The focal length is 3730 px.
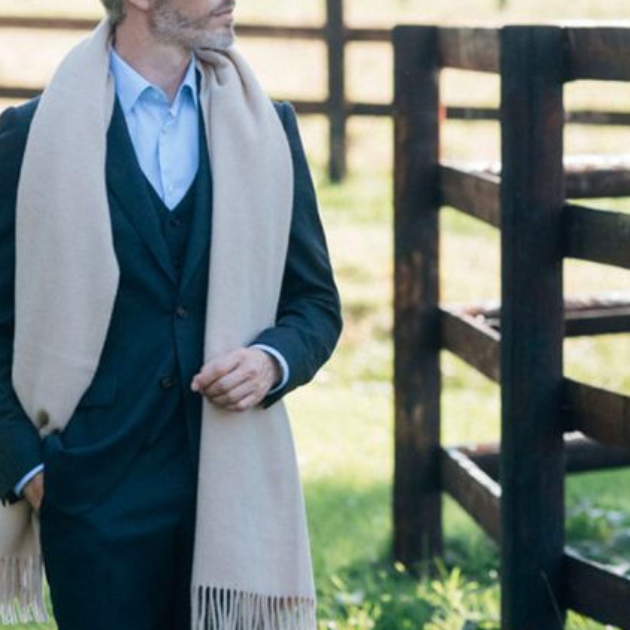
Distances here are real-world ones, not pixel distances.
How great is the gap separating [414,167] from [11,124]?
4.00 m

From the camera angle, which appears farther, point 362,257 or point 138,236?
point 362,257

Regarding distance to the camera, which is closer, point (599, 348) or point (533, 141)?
point (533, 141)

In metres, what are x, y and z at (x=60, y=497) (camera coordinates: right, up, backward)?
(-0.40, -0.29, -5.88)

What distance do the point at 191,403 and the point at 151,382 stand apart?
0.07 metres

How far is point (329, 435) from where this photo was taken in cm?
1353

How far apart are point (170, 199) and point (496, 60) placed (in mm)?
2843

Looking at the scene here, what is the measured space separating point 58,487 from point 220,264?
1.42 feet

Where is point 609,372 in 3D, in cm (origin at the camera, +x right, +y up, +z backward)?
(120, -23, -1513)

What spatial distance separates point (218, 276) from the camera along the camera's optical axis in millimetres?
5843

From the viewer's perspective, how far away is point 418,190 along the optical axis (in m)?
9.88

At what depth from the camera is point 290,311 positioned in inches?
245

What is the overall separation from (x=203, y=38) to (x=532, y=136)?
2.05m

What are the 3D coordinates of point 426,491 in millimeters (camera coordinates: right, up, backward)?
(303, -482, -10145)

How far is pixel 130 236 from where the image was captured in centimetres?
589

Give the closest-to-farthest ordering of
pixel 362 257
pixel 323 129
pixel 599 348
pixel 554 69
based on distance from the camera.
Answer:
1. pixel 554 69
2. pixel 599 348
3. pixel 362 257
4. pixel 323 129

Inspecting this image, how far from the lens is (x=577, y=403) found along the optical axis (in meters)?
7.99

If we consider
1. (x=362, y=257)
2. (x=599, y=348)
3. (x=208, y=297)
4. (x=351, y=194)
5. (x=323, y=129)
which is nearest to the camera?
(x=208, y=297)

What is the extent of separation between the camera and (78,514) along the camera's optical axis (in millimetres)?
5872

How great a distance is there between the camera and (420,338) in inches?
395

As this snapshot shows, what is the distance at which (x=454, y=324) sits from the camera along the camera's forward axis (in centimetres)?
972

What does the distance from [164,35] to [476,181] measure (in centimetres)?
313

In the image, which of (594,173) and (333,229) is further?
(333,229)
